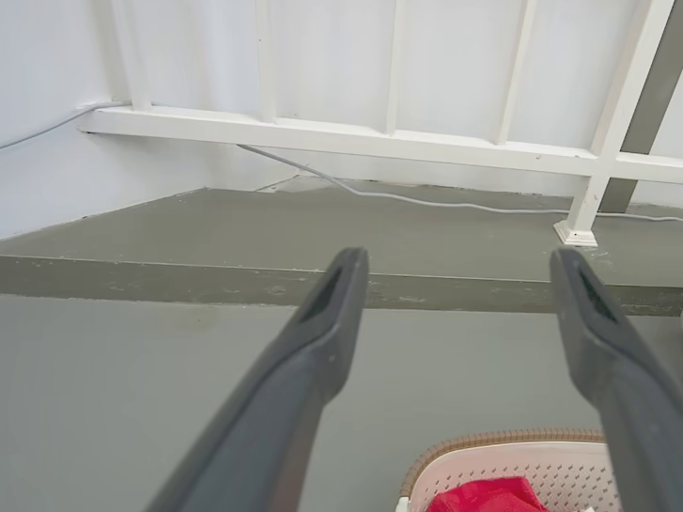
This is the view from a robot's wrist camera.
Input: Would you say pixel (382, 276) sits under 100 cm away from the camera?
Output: Yes
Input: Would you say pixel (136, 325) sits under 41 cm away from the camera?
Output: No
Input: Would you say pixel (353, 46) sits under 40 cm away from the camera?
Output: No
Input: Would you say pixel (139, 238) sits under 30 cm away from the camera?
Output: No
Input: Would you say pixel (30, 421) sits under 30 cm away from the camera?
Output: No
